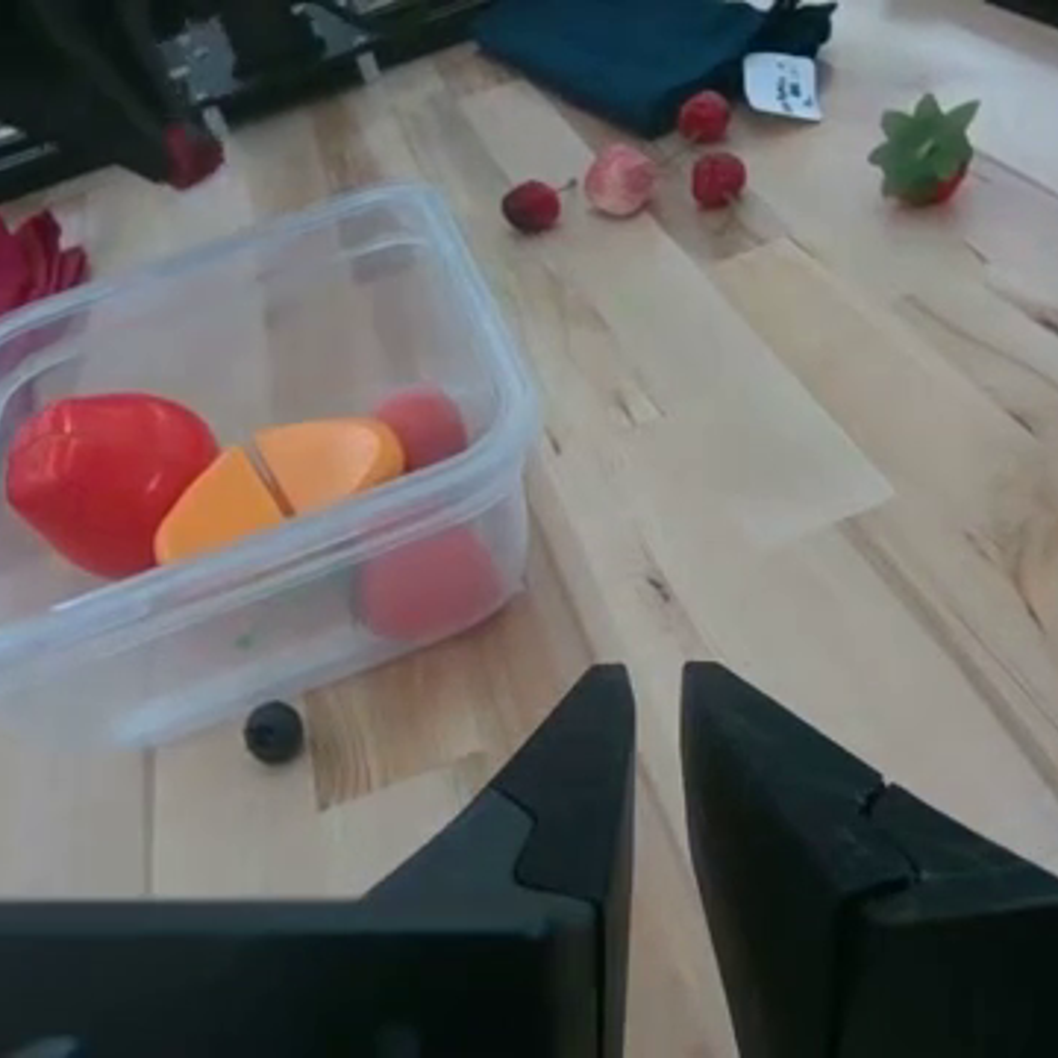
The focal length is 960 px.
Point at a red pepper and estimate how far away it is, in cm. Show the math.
Location: (113, 451)
Edge pixels: (56, 546), (145, 394)
Apparent size = √((145 - 56)² + (546 - 394)²) = 176 px
Physical size ≈ 5.3 cm
Distance from the camera = focal length · physical size / apparent size = 960 · 5.3 / 176 = 28.9 cm
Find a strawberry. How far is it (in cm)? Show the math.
Location: (924, 157)
Edge pixels: (915, 205), (928, 94)
Apparent size = √((928 - 915)² + (205 - 94)²) = 112 px
Physical size ≈ 4.0 cm
Distance from the camera = focal length · physical size / apparent size = 960 · 4.0 / 112 = 34.3 cm
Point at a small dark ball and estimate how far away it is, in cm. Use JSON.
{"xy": [271, 733], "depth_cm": 24.8}
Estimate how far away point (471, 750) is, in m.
0.241
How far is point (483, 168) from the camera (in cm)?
49.0
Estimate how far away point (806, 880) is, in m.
0.069
